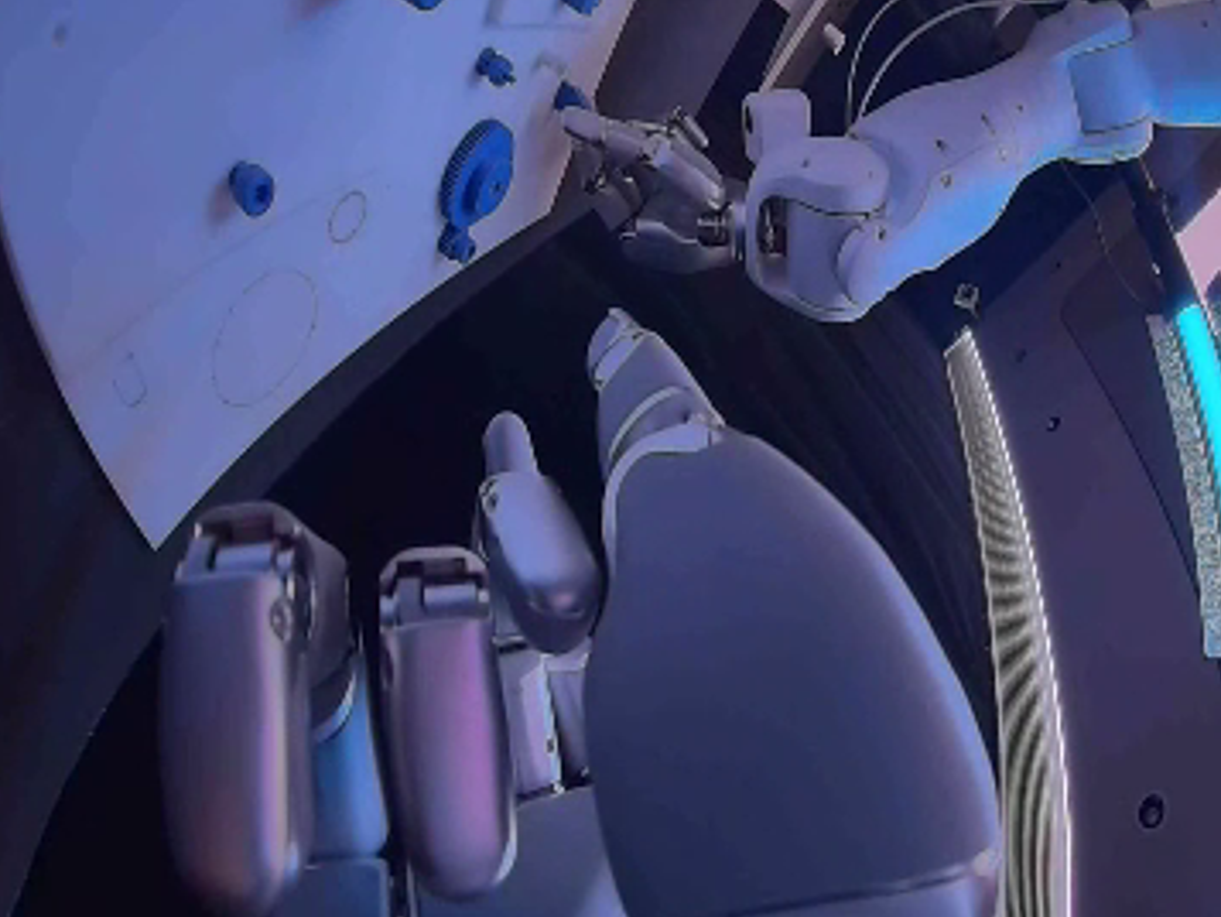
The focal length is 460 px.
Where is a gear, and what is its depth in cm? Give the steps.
Position in the image: (473, 176)
Edge pixels: (440, 251), (501, 129)
Size in pixels = √((501 − 440)² + (251 − 129)²) = 136 px
Physical size ≈ 7.6 cm
Distance from the camera = focal length × physical size / size in pixels = 460 × 7.6 / 136 = 25.7 cm
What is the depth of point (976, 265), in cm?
219.3
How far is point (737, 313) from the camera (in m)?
1.319
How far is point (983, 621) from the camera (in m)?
1.371
